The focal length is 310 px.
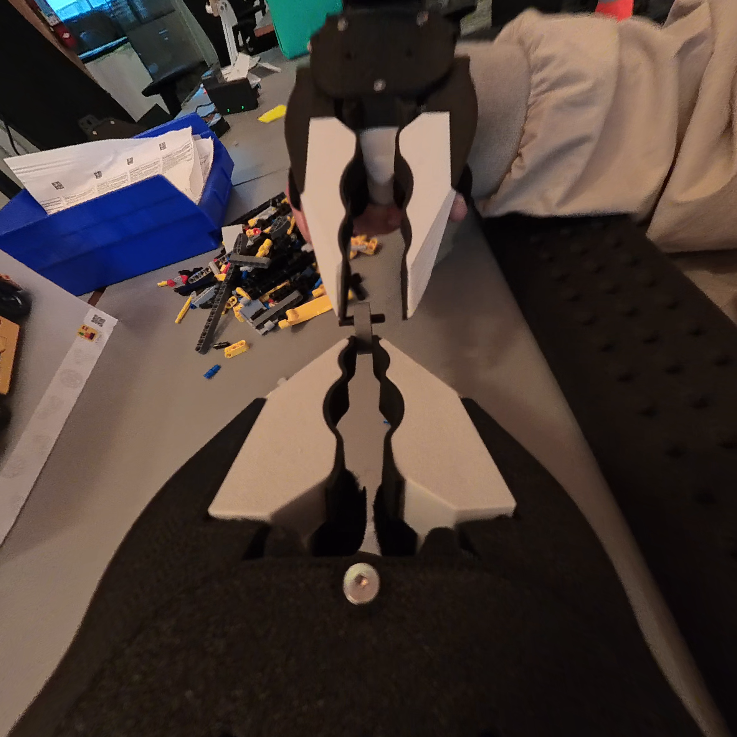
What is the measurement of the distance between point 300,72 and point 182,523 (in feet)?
0.69

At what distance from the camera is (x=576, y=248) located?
236 mm

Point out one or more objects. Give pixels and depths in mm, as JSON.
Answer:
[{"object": "grey worktop", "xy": [131, 418], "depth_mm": 287}]

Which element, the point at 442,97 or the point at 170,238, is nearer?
the point at 442,97

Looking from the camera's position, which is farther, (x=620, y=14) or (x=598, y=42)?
(x=620, y=14)

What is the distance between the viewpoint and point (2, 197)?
8.721 feet

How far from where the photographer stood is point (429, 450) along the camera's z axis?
7.8 cm

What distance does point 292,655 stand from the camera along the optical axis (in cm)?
4.2

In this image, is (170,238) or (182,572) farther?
(170,238)

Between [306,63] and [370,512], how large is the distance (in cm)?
125.5

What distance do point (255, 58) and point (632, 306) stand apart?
1.49 metres

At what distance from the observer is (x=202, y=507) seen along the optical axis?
2.55 inches

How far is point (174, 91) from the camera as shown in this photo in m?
1.17

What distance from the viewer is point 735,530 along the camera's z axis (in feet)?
0.43

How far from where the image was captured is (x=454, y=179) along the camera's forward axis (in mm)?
147

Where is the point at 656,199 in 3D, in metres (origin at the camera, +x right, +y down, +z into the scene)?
(0.226, -0.133, 0.243)

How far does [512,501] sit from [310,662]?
4.7 centimetres

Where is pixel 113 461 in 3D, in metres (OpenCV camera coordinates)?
(-0.219, 0.079, 0.265)
